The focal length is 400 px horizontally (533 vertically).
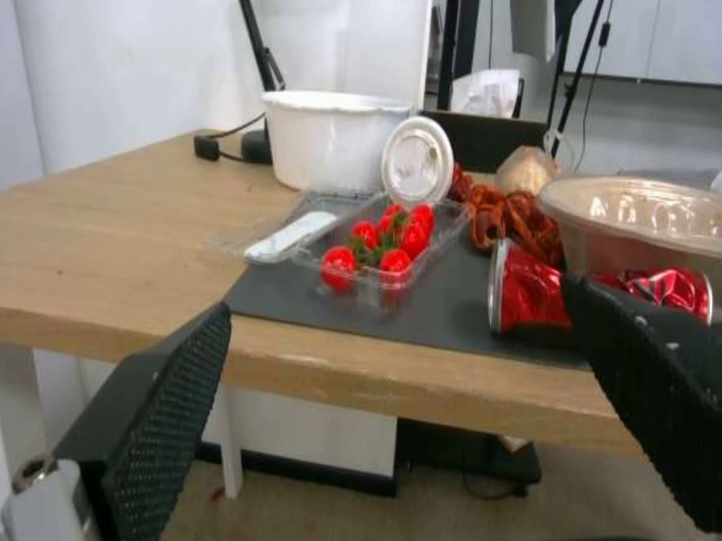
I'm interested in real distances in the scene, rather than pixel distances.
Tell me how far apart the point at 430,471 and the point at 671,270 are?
1.06 m

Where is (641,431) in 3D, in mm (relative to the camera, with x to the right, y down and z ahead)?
(61, 26, 86)

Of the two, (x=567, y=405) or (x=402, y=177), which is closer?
(x=567, y=405)

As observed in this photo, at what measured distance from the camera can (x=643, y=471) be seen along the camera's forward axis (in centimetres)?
126.5

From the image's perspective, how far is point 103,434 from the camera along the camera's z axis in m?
0.07

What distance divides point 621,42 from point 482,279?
8.517ft

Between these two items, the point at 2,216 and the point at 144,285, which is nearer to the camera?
the point at 144,285

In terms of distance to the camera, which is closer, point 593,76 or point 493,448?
point 493,448

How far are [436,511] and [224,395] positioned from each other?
2.003 ft

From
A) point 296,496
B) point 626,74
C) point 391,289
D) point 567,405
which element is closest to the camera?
point 567,405

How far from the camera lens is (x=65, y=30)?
85.5 cm

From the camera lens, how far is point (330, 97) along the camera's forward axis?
66.6 centimetres

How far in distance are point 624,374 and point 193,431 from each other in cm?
10.0

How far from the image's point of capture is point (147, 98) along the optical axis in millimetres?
877

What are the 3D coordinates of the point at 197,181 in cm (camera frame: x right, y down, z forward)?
(-22.7, -9.2, 55.2)

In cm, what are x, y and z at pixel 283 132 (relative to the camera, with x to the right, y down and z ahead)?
(-10.0, -13.4, 51.6)

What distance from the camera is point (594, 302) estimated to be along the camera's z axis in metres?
0.10

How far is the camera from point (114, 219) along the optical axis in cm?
41.4

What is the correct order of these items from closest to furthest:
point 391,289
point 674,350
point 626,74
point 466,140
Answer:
1. point 674,350
2. point 391,289
3. point 466,140
4. point 626,74

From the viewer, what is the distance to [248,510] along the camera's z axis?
104.4cm

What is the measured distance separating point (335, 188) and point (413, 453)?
80.2 cm

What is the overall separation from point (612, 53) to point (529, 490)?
2.09 m

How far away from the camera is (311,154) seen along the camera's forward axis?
50.7 cm
